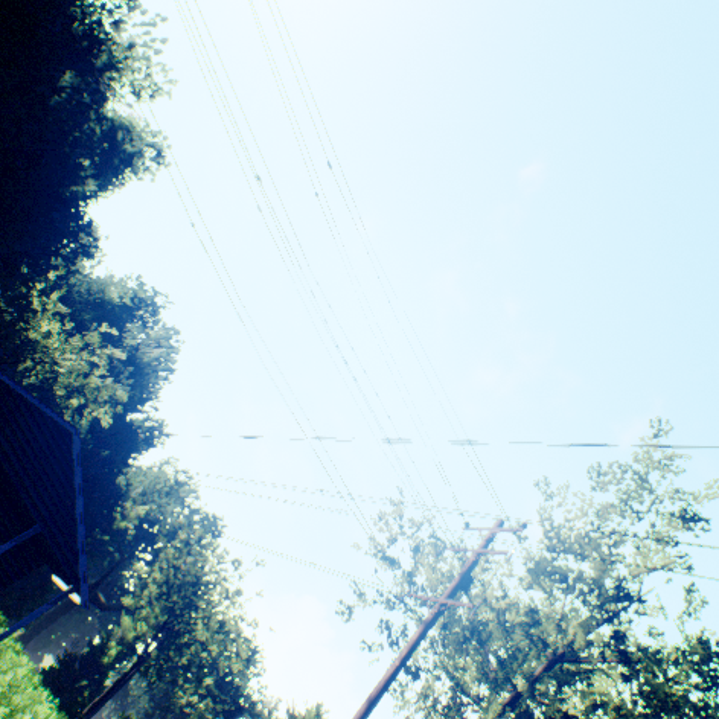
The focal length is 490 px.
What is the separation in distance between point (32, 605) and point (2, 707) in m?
65.3

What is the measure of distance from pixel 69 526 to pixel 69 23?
49.6 meters

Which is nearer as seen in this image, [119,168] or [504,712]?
[504,712]

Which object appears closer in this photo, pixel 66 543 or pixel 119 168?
pixel 66 543

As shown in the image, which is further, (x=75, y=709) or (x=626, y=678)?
(x=75, y=709)

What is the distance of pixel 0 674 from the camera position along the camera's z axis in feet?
89.4

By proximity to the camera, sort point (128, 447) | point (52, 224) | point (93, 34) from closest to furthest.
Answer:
1. point (93, 34)
2. point (52, 224)
3. point (128, 447)

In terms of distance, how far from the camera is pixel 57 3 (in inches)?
1700

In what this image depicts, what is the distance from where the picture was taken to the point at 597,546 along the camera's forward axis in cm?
1670

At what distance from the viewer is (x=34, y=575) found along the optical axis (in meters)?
78.7

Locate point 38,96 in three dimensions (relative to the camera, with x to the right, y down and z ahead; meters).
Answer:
(-23.19, -19.30, 36.67)

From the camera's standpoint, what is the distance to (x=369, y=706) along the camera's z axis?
9.74 meters

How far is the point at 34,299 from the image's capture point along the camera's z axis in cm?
5586

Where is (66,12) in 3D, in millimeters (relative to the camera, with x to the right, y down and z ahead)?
(-26489, -31745, 45348)

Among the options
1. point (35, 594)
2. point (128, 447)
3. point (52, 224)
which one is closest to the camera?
point (52, 224)

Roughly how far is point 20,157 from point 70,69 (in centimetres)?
1156

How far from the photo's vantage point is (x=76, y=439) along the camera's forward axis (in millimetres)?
18008

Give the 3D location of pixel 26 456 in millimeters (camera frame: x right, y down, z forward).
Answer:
(-11141, 3202, 17480)

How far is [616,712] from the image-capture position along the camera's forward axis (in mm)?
15436

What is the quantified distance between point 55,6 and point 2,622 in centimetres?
5016

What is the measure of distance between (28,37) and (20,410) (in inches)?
1551

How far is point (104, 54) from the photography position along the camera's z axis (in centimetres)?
4953

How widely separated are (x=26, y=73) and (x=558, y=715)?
5259 cm
